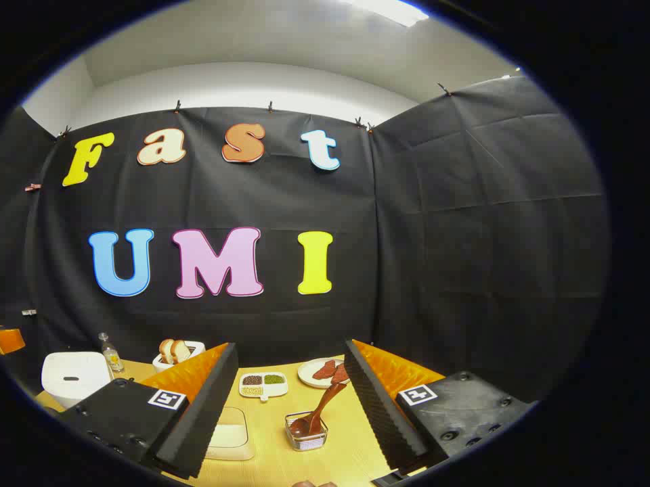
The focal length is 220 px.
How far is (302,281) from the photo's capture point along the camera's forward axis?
2.974 ft

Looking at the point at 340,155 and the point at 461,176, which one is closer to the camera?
the point at 461,176

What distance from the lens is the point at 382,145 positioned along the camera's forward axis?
3.806 feet

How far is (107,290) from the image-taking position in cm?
50.7

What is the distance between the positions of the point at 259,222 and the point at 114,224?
640 millimetres

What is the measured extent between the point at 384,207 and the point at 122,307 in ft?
4.502

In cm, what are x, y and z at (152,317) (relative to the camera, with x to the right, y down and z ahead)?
(-67.0, 33.8, 60.1)

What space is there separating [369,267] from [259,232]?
1.885 ft

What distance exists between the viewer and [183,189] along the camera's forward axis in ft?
2.342

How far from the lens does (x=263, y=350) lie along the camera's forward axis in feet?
2.582

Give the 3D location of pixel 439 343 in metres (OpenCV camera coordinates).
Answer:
(0.542, 0.494, 0.769)

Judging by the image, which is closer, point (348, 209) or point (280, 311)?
point (280, 311)

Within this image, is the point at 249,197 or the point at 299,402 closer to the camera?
the point at 299,402

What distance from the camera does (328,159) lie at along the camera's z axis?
41.45 inches

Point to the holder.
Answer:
(306, 433)

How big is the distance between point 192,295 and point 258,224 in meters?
0.427

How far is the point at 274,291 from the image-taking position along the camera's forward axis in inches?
33.32

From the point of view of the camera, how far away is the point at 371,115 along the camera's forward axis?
53.12 inches
